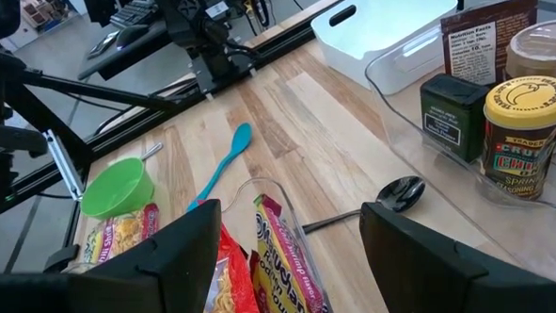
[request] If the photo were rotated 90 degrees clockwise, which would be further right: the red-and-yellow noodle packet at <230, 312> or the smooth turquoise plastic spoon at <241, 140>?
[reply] the smooth turquoise plastic spoon
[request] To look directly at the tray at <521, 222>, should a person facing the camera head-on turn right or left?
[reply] left
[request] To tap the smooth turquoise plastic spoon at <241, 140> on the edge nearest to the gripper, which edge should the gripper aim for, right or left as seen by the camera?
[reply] right
